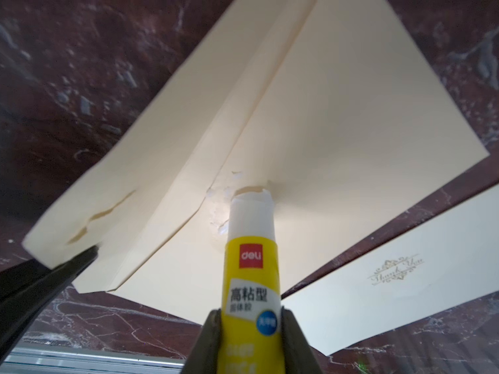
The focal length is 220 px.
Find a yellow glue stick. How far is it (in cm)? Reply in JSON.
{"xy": [251, 361], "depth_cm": 7.2}
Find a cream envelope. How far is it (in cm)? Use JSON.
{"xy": [497, 242], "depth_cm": 13.9}
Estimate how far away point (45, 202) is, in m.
0.121
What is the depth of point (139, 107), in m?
0.092
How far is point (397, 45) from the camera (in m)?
0.079
